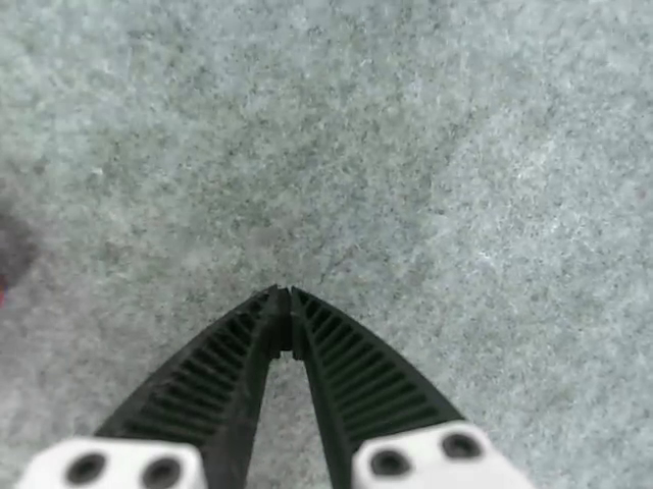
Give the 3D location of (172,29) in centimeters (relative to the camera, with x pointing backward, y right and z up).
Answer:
(-12.2, -3.9, 5.5)

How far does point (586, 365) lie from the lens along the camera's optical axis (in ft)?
0.492

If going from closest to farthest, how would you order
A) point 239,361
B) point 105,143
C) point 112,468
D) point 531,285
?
1. point 112,468
2. point 239,361
3. point 105,143
4. point 531,285

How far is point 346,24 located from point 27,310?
0.117 metres

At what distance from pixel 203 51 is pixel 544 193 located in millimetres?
107

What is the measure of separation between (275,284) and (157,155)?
4.8cm

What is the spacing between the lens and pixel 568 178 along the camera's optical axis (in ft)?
0.464

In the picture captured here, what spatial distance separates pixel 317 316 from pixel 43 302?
76mm

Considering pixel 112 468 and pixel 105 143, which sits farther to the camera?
pixel 105 143

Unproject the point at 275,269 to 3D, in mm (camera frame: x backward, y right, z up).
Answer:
(-134, -13, -9)

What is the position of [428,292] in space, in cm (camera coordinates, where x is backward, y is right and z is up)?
(-14.1, 3.2, -1.7)

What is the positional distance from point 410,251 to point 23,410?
0.391 ft

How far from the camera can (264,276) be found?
0.134m

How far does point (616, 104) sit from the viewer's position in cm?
14.0

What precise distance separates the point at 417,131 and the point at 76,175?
9.5cm

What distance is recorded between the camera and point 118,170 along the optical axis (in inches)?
4.95

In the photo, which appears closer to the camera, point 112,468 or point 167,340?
point 112,468

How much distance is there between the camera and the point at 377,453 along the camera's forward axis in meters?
0.075

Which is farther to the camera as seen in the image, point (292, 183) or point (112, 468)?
point (292, 183)

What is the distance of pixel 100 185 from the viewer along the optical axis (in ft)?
0.413

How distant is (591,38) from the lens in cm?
13.6

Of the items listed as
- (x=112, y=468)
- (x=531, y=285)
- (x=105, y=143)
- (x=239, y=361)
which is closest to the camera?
(x=112, y=468)

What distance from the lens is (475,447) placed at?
7.6 centimetres
